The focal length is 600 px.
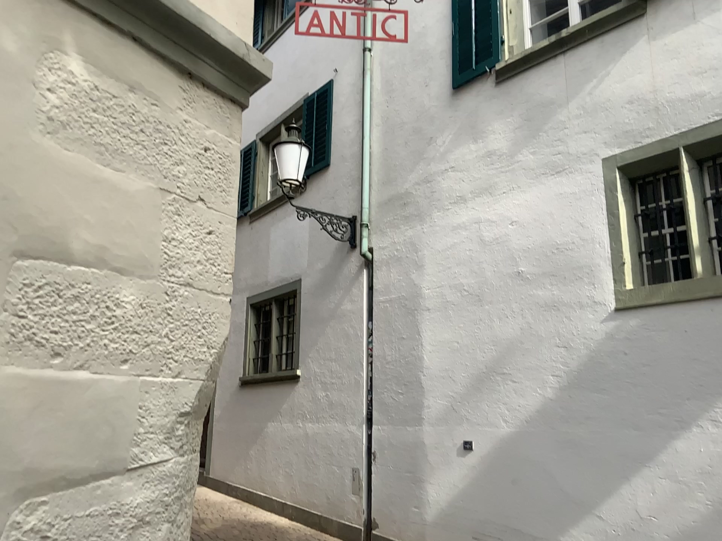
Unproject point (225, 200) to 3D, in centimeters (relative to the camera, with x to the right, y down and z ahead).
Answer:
(-46, -25, 213)

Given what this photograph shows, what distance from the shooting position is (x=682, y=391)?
4.23 metres

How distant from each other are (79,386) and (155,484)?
392 millimetres

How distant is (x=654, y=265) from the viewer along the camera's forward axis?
4555 mm

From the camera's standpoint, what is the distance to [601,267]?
15.8ft

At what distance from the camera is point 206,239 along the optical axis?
6.65 ft

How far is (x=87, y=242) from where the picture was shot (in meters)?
1.65

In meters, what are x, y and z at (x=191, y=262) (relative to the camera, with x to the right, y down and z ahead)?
(-0.53, -0.03, 1.96)

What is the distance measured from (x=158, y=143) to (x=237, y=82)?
475mm

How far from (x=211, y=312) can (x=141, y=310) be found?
28 centimetres

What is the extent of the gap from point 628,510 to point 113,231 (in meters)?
4.25

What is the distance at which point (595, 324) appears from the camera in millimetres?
4809

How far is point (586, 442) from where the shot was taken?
4.74 m

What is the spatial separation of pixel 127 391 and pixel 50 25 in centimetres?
103

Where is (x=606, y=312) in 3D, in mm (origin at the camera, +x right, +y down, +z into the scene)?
(1993, 333, 4762)

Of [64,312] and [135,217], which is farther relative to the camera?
[135,217]

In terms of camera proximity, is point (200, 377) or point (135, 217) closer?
point (135, 217)

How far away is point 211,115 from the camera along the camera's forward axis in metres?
2.12

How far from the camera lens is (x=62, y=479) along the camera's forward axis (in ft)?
5.02

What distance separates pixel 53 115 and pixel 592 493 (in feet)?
15.0
